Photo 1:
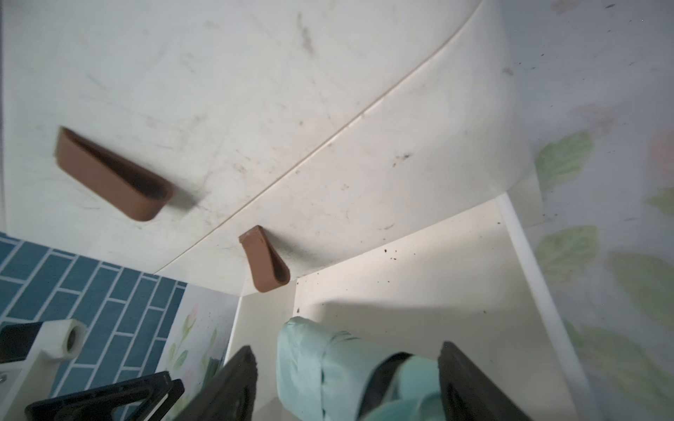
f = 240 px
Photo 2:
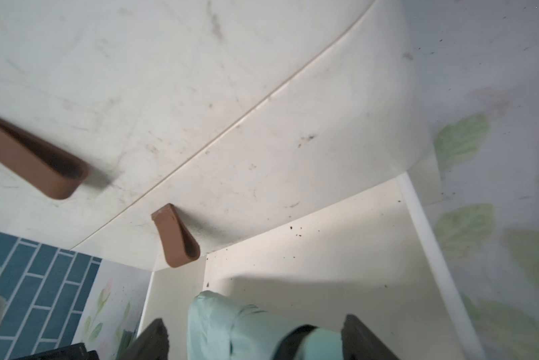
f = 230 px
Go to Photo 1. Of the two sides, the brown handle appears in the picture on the left.
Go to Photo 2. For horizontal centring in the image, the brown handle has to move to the right.
